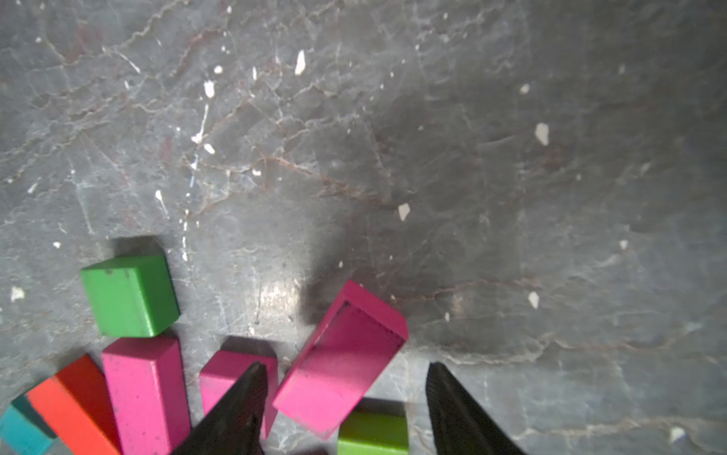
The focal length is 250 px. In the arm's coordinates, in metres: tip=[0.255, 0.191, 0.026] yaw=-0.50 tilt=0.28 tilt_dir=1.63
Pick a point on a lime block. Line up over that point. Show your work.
Lime block: at (374, 431)
Going straight down, the gripper lands at: (351, 373)
Offset right in the image ≈ 0.009 m
Offset up in the image ≈ -0.037 m
Image right, in the arm's axes = (cos(yaw), sin(yaw)) = (cos(-0.50), sin(-0.50)) = (0.878, -0.479)
Image up, in the arm's axes = (-sin(yaw), cos(yaw)) = (0.479, 0.878)
Move = offset right × image right + offset up × image up = 0.009 × (0.878, -0.479) + (-0.037) × (0.479, 0.878) = (-0.010, -0.037) m
Target = tip + move = (0.255, 0.191) + (-0.010, -0.037) = (0.245, 0.154) m
Length of the move = √((-0.010)² + (-0.037)²) = 0.038 m
Lined up already (within 0.02 m)? 0.038 ≥ 0.02, so no
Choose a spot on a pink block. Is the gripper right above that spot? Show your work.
Pink block: at (342, 355)
Going straight down, the gripper lands at: (351, 373)
Offset right in the image ≈ -0.003 m
Offset up in the image ≈ 0.010 m
Image right, in the arm's axes = (cos(yaw), sin(yaw)) = (cos(-0.50), sin(-0.50)) = (0.878, -0.479)
Image up, in the arm's axes = (-sin(yaw), cos(yaw)) = (0.479, 0.878)
Move = offset right × image right + offset up × image up = -0.003 × (0.878, -0.479) + 0.010 × (0.479, 0.878) = (0.002, 0.010) m
Target = tip + move = (0.255, 0.191) + (0.002, 0.010) = (0.257, 0.201) m
Length of the move = √(0.002² + 0.010²) = 0.010 m
Lined up (within 0.02 m)? 0.010 < 0.02, so yes
